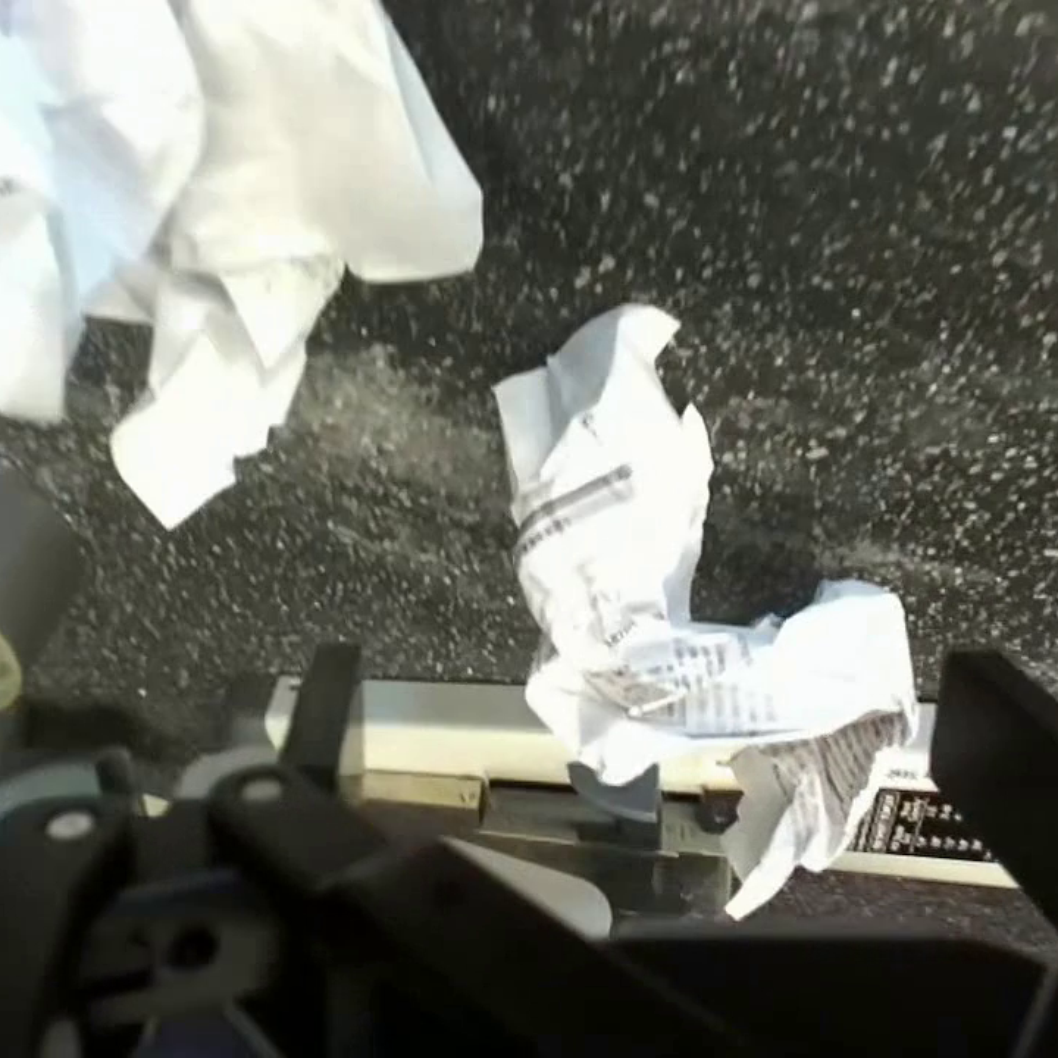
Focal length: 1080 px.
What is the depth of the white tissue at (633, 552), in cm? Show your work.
Physical size ≈ 14.0 cm
Edges: (499, 384), (851, 827)
Size in pixels = √((851 − 499)² + (827 − 384)²) = 566 px
Distance from the camera = focal length × physical size / size in pixels = 1080 × 14.0 / 566 = 26.7 cm
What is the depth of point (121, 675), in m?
0.406
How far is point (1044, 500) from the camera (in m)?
0.274
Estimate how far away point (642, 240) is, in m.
0.242
